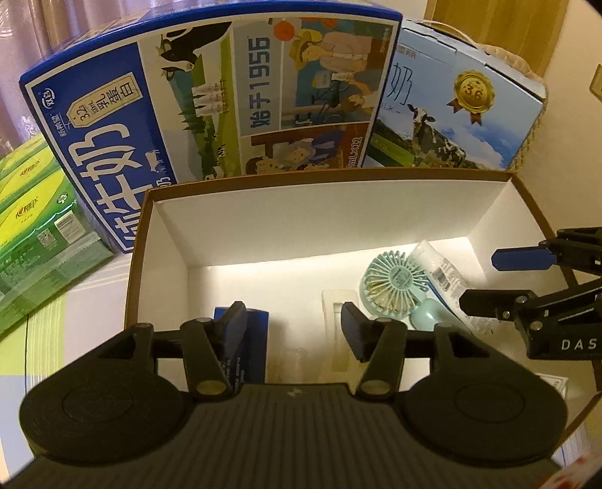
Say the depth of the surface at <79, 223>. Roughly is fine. 8 inches from the camera.
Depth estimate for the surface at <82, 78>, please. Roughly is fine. Around 5 inches.
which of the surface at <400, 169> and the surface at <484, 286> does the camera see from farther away The surface at <484, 286> sits farther back.
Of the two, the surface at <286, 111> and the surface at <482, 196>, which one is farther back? The surface at <482, 196> is more distant.
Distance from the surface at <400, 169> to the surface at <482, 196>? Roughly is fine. It's about 5 inches.
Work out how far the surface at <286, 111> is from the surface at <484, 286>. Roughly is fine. Roughly 11 inches in a straight line.
